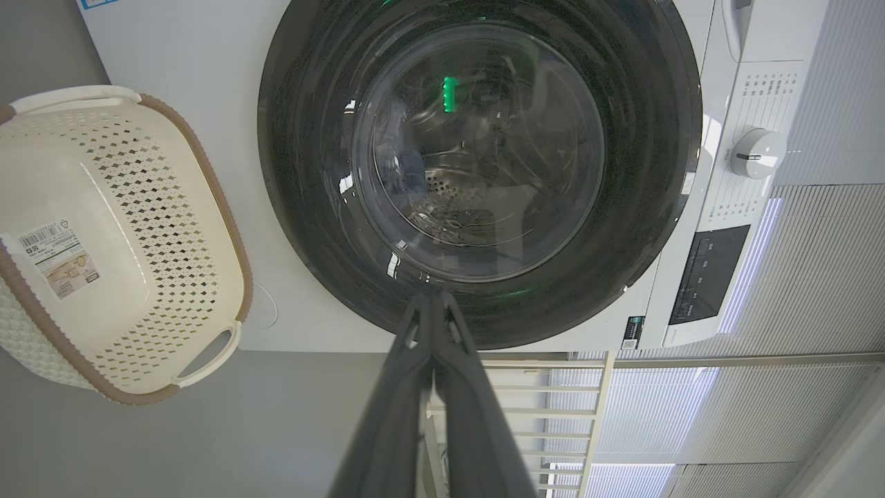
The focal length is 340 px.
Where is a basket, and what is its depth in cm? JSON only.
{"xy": [127, 279], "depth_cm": 42.4}
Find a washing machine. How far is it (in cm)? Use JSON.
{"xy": [508, 153], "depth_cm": 41.0}
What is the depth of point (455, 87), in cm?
38.6
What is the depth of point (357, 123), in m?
0.394
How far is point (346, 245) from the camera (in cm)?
41.9
